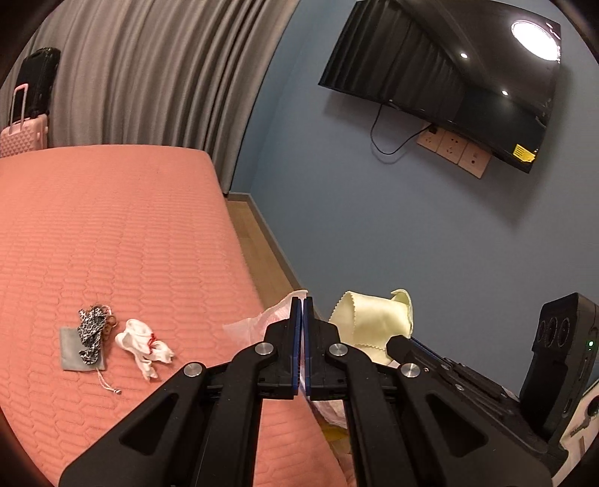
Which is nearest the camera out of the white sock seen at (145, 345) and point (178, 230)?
The white sock seen at (145, 345).

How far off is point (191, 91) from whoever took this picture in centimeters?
108.9 cm.

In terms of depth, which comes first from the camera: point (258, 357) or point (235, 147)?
Point (258, 357).

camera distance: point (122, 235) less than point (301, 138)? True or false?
True.

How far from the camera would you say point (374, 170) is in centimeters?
79.6 cm.

